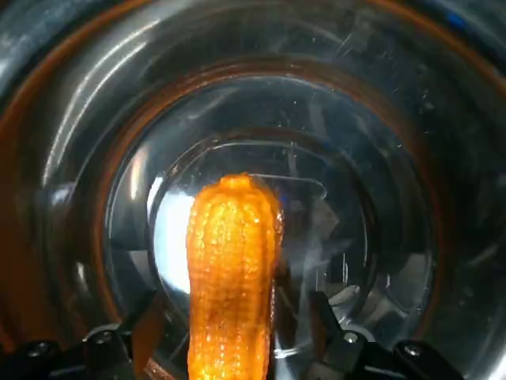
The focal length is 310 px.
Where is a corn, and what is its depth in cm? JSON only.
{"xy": [234, 233], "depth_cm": 13.5}
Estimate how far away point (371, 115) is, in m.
0.175
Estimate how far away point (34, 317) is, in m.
0.149
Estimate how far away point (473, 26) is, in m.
0.113
